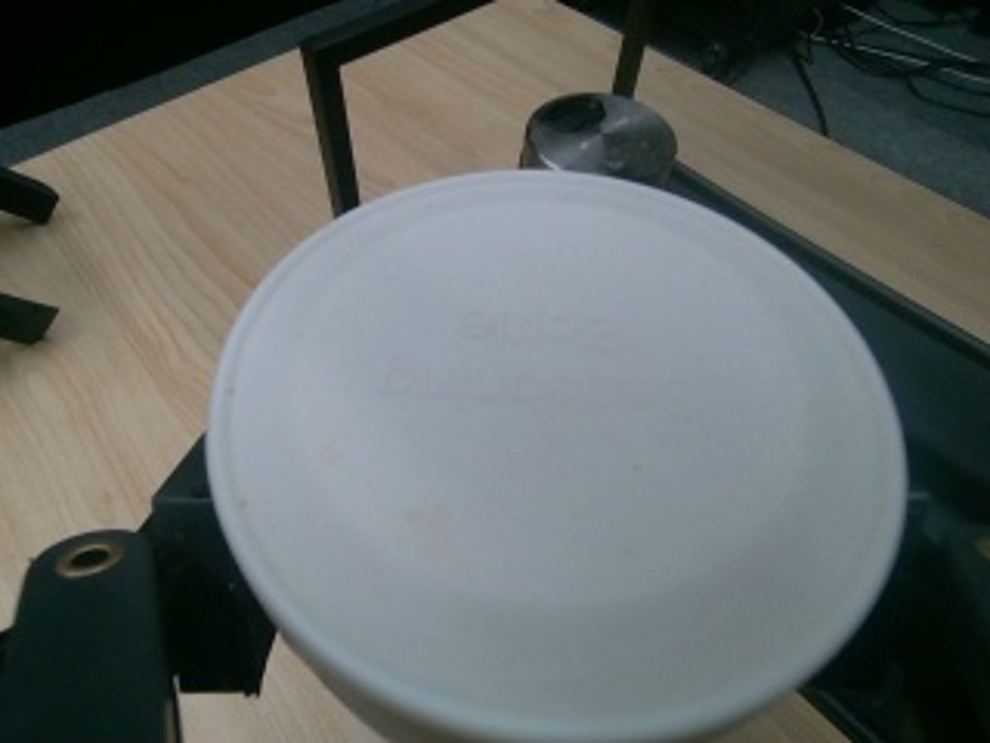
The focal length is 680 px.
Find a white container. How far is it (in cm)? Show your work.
Position in the image: (555, 465)
Opposite edges: (208, 456), (904, 456)
Apparent span = 904 - 208 = 696 px
True span ≈ 7.3 cm
Distance from the camera = focal length · true span / apparent span = 680 · 7.3 / 696 = 7.1 cm
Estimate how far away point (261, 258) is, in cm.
36.8
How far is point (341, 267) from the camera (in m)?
0.084
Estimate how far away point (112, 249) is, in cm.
37.3
